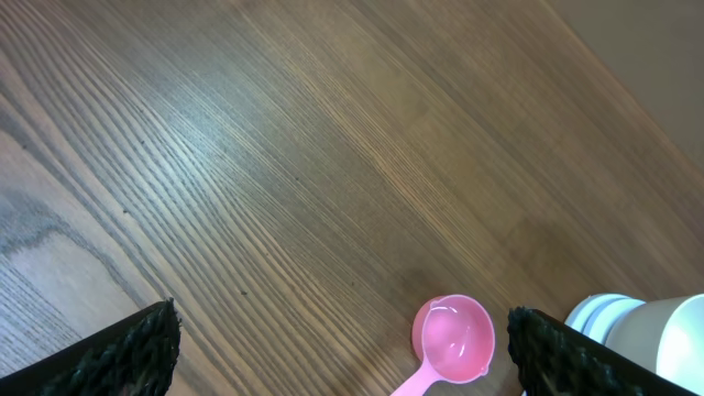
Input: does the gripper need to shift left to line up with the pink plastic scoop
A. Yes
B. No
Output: B
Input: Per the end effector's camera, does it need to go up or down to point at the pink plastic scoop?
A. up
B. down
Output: B
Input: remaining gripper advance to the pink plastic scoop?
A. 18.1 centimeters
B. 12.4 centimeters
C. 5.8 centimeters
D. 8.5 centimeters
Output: A
